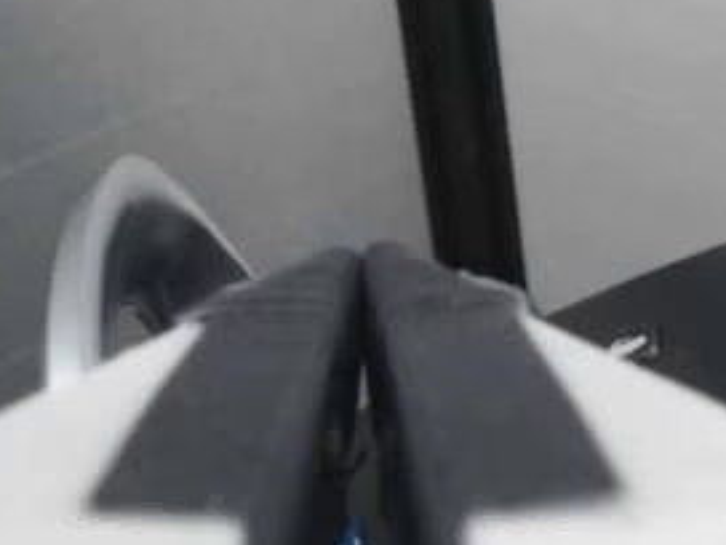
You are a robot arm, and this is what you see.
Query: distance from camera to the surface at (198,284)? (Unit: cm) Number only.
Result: 28.9
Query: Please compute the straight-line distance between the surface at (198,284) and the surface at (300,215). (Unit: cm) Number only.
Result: 18.5
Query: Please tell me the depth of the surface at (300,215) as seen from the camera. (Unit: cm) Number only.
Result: 47.3
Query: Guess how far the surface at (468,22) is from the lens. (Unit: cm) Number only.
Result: 46.7
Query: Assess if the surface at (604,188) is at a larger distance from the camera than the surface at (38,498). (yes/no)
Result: Yes
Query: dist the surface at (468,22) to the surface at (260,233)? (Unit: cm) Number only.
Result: 8.1
